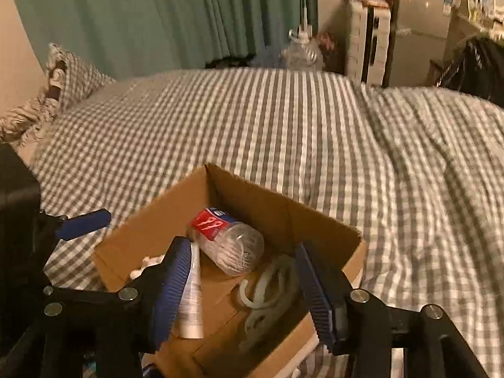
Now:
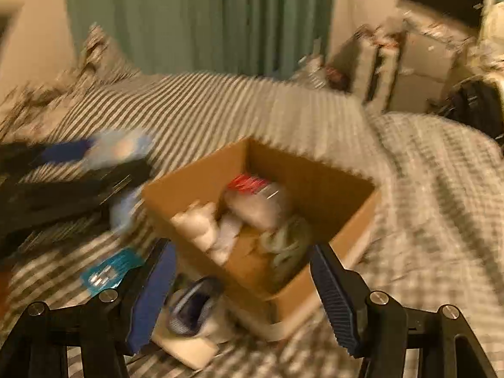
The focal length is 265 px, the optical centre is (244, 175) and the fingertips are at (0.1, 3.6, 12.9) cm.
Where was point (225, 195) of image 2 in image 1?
[191, 234]
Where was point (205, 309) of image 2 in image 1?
out of view
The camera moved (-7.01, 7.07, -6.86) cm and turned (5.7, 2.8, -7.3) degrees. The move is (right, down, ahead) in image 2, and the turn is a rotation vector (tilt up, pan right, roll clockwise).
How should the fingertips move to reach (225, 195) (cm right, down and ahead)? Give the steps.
Match in image 1: (191, 234)
Lens distortion: small
With the camera's turn undone = (191, 234) rotated by (-5.7, -2.8, 7.3) degrees = (167, 255)
Disparity in y = 255 - 195 = 60 px
Pixels from centre = 255 - 175 = 80 px
Depth = (focal length · move down - pixels from centre · move ahead) / disparity = (265 · 7.07 - 80 · (-6.86)) / 60 = (1873.55 - (-548.8)) / 60 = 2422.35 / 60 = 40.4 cm
Right of the camera = (x - centre x) · depth / focal length = (225 - 244) · 40.4 / 265 = -2.9 cm
Down from the camera = (y - centre y) · depth / focal length = (195 - 175) · 40.4 / 265 = 3.0 cm
From the fingertips = (right, down, depth) - fingertips = (-2.9, 3.0, 40.4) - (0.1, 3.6, 12.9) = (-3.0, -0.6, 27.5) cm
If I closed now, would that point be between the fingertips? no
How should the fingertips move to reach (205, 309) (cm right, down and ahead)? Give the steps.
Match in image 1: out of view, so can't triangulate
Estimated depth ≈ 20.3 cm
Right of the camera ≈ -3.3 cm
Down from the camera ≈ 11.4 cm
From the fingertips = (right, down, depth) - fingertips = (-3.3, 11.4, 20.3) - (0.1, 3.6, 12.9) = (-3.4, 7.8, 7.4) cm
If I closed now, would that point be between the fingertips? no
